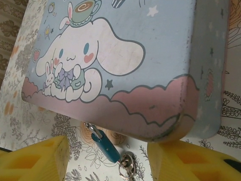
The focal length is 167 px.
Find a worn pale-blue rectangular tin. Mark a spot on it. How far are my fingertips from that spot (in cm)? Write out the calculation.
Where the fingertips would meet: pixel (108, 142), depth ≈ 9.3 cm
Worn pale-blue rectangular tin: pixel (160, 41), depth ≈ 7.3 cm
Forward = object depth − fingertip depth = 7.3 − 9.3 = -2.0 cm
Right of the fingertips ≈ 2.3 cm
Down from the fingertips ≈ -5.2 cm
Straight-line distance = √(forward² + right² + down²) = √((-2.0)² + 2.3² + (-5.2)²) = 6.0 cm
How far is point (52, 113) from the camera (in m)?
0.270
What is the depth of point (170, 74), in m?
0.066
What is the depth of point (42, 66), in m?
0.157
